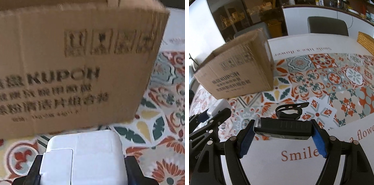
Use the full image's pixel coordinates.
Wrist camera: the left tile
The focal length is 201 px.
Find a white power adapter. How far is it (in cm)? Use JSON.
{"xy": [86, 175], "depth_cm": 8.9}
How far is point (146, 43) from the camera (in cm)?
16.7
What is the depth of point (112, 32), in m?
0.150
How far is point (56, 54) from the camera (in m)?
0.154
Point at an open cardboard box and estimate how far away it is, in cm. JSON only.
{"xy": [35, 71], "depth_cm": 16.2}
